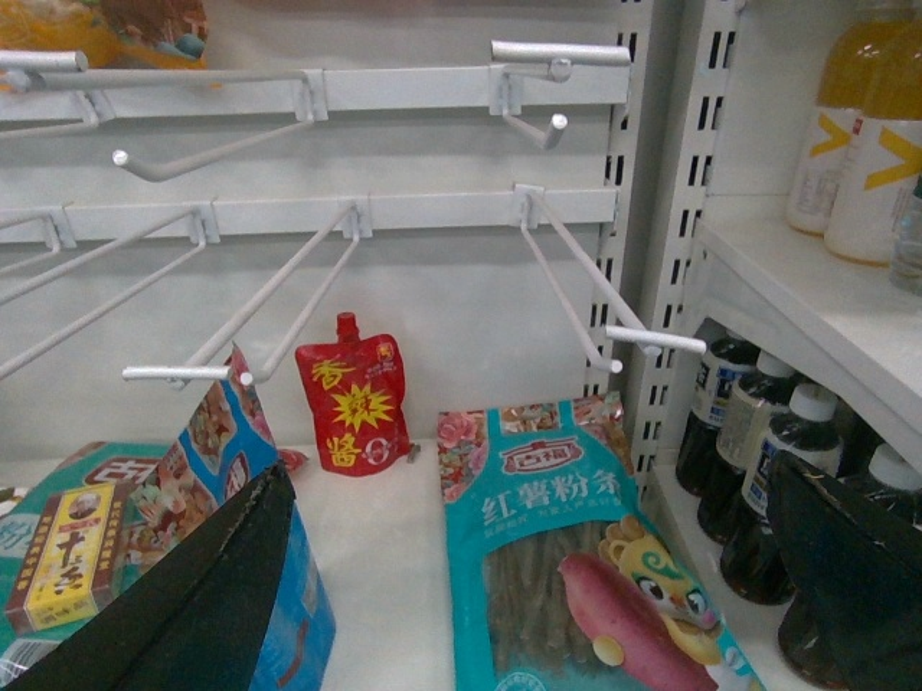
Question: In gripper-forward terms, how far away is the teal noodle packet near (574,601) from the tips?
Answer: 0.19 meters.

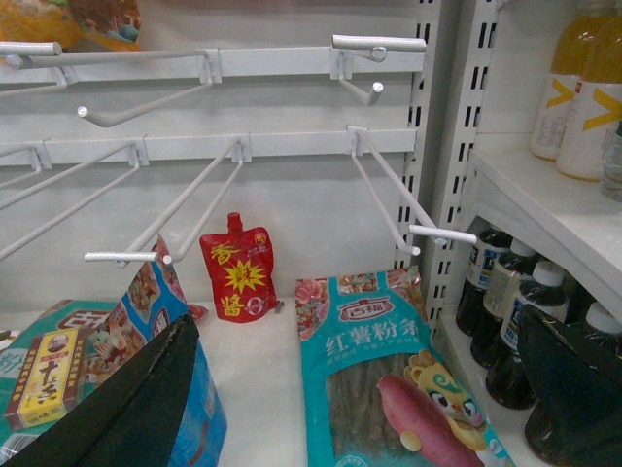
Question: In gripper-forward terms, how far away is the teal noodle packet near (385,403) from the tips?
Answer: 0.19 meters.

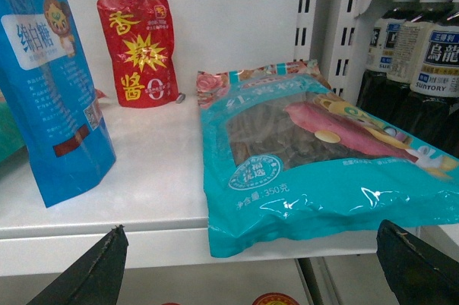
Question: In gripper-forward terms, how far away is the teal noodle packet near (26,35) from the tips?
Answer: 0.14 meters.

